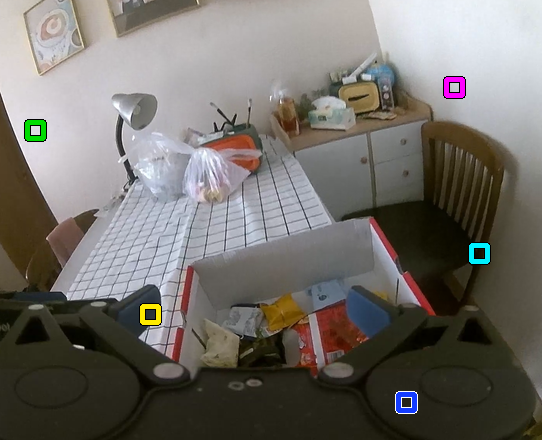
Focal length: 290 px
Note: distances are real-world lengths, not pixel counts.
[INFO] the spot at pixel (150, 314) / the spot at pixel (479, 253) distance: 99.7 cm.
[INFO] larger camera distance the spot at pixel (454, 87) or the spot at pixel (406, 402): The spot at pixel (454, 87).
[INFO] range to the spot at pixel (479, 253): 76.9 cm.
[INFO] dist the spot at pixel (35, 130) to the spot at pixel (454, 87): 180.5 cm.
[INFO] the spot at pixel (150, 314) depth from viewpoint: 10.9 cm.
